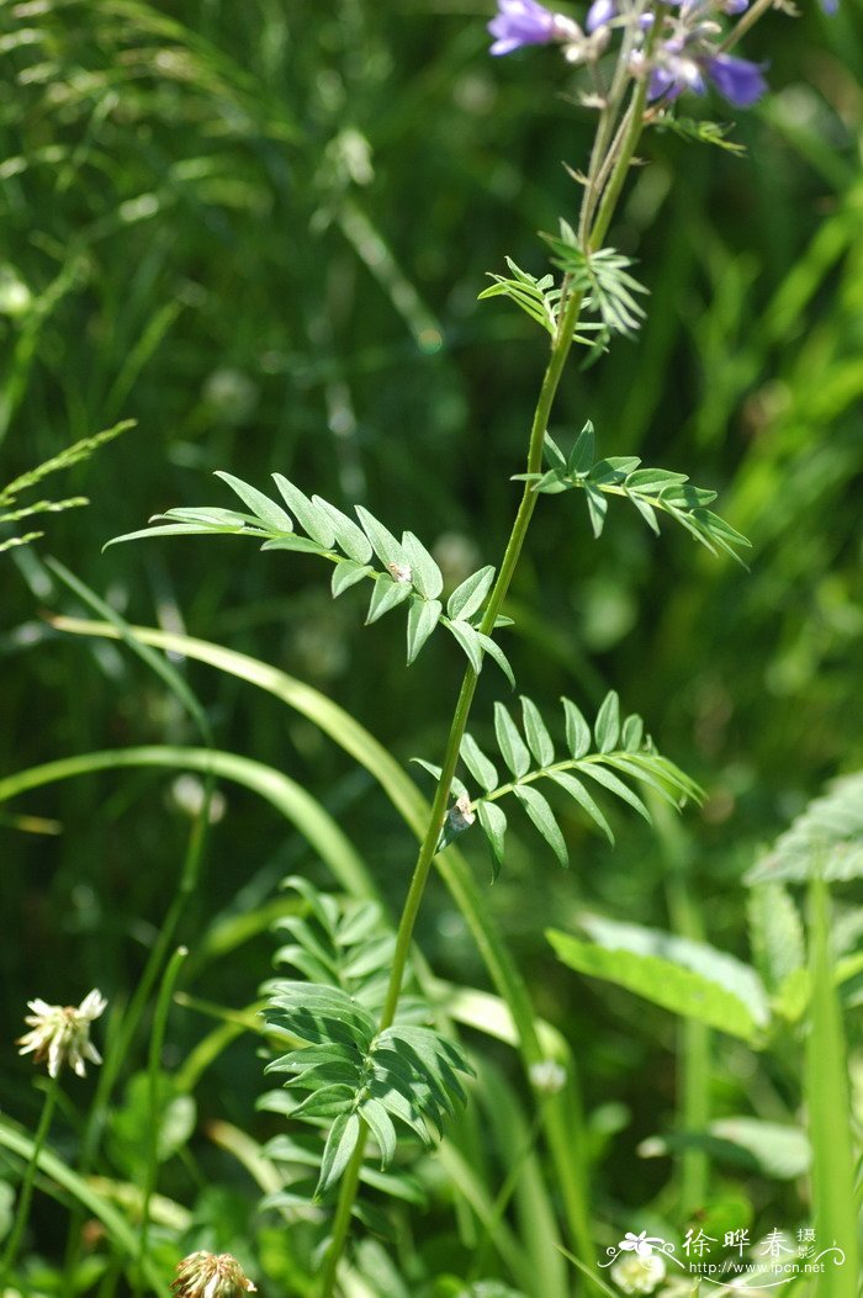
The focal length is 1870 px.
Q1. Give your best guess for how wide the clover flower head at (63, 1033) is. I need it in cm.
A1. About 2.1 centimetres, judging by the image.

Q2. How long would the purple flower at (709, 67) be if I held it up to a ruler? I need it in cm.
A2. Around 2.2 centimetres long.

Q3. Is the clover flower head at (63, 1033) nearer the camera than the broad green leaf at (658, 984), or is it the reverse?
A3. The clover flower head, I think.

